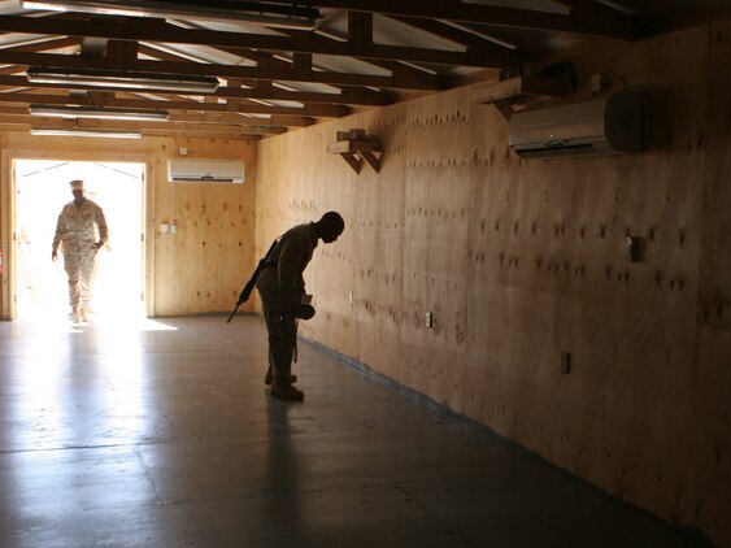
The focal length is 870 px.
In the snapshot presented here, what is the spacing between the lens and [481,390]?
5641 mm

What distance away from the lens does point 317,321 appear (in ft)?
29.3

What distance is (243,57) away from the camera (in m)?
6.93

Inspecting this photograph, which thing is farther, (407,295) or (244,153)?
(244,153)

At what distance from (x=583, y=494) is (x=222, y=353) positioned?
15.4ft

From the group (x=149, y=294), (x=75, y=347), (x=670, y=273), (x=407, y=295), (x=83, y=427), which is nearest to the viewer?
(x=670, y=273)

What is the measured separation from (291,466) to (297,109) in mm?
3913

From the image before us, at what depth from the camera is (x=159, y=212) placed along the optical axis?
11.1m

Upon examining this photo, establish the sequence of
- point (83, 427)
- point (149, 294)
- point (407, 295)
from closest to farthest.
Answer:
point (83, 427)
point (407, 295)
point (149, 294)

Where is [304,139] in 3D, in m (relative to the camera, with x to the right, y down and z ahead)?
(-0.65, -1.43, 9.32)

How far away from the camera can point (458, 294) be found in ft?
19.3

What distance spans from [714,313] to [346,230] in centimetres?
464

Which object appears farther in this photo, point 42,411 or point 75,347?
point 75,347

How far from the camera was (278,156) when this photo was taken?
406 inches

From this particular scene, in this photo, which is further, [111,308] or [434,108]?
[111,308]

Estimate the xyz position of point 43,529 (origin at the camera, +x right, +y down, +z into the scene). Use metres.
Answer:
(-1.41, 1.12, 3.85)

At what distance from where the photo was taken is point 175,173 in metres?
10.7

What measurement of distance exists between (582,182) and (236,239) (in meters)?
7.44

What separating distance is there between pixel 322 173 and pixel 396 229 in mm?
2012

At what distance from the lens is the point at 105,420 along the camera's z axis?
580 centimetres

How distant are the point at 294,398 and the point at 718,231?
362 cm

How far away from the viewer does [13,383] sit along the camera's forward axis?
6.89 metres

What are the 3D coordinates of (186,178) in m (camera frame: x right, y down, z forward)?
(-2.20, -1.17, 10.78)
